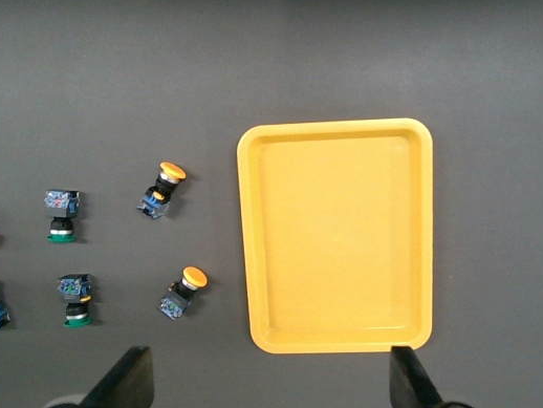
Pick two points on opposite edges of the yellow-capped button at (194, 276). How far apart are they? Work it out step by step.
Real size ≈ 3.8 cm
Opposite edges: (186, 267), (203, 285)
Size in the image = sqrt((203 - 186)^2 + (285 - 267)^2) = 25 px
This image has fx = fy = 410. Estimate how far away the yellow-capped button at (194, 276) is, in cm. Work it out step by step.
Depth = focal length * real size / size in the image = 410 * 3.8 / 25 = 62.3 cm
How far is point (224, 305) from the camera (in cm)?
63.4
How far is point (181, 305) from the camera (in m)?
0.609
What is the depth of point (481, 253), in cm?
59.1
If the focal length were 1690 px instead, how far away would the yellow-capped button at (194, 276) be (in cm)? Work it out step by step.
Depth = focal length * real size / size in the image = 1690 * 3.8 / 25 = 256.9 cm
